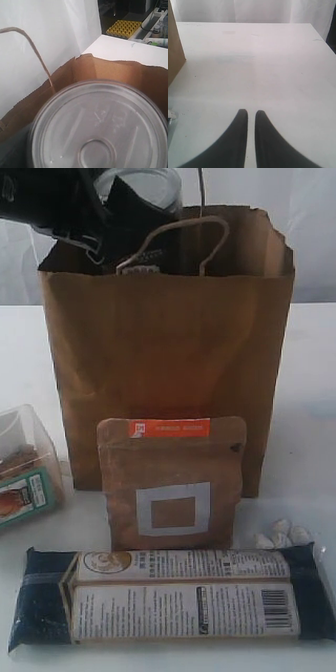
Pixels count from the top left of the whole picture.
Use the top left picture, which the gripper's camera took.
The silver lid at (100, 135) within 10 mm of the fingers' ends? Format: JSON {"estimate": false}
